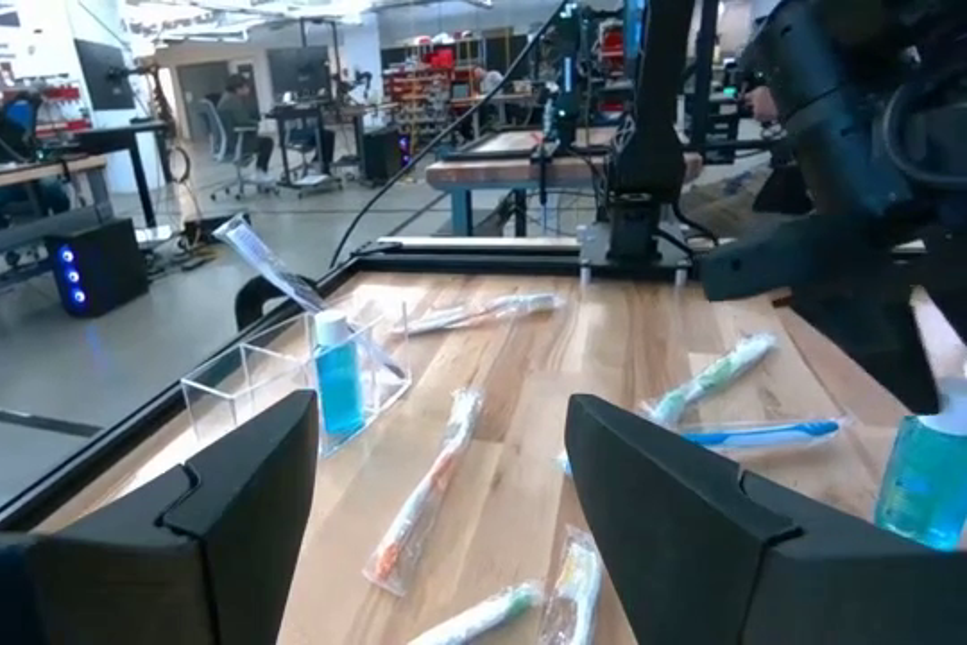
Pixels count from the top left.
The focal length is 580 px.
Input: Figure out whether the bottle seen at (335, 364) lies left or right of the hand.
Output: Left.
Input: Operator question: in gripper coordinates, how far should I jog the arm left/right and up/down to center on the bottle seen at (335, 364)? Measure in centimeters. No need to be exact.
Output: Left by 6 cm, down by 11 cm.
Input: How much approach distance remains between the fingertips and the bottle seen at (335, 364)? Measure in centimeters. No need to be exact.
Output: 29 cm.
